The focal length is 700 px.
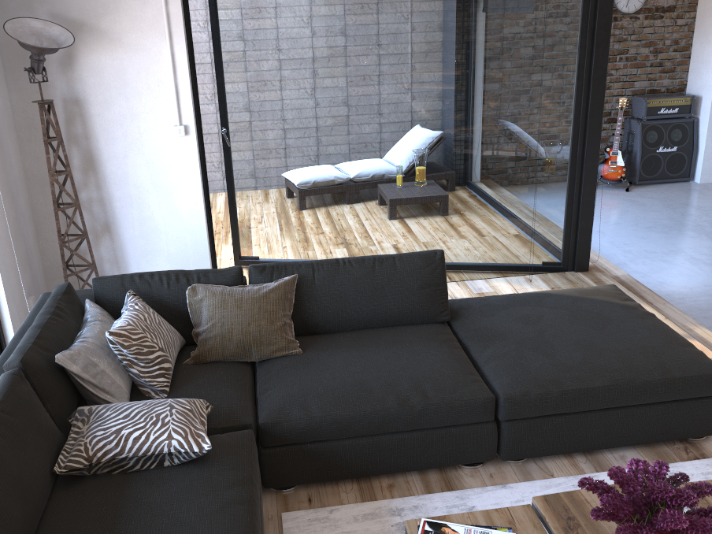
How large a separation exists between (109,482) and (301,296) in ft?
4.12

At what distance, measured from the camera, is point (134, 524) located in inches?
83.2

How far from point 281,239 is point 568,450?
9.33 ft

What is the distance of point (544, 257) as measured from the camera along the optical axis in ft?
16.3

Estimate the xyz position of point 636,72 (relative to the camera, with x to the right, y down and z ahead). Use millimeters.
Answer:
(3078, -2138, 7699)

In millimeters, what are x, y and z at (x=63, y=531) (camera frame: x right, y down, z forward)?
(-889, 802, 2110)

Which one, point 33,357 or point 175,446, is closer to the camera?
point 175,446

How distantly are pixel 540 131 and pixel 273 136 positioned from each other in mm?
1825

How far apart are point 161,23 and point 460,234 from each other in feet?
7.95

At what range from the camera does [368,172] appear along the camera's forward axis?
4912 mm

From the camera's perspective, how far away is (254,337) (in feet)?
10.0

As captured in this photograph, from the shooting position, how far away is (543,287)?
4683 millimetres

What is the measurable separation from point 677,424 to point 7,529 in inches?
101

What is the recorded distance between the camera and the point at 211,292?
123 inches

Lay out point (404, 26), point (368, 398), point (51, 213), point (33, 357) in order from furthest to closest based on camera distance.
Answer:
point (404, 26), point (51, 213), point (368, 398), point (33, 357)

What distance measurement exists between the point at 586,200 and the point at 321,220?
1842mm

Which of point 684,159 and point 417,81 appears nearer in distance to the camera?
point 417,81

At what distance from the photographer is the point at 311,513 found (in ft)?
8.82

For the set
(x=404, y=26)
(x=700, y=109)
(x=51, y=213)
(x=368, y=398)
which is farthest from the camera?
(x=700, y=109)

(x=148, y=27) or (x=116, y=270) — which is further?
(x=116, y=270)

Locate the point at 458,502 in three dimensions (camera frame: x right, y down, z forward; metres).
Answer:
(0.40, 0.91, 2.72)

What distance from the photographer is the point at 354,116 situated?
4.78 m

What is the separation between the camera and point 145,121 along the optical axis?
4.00m
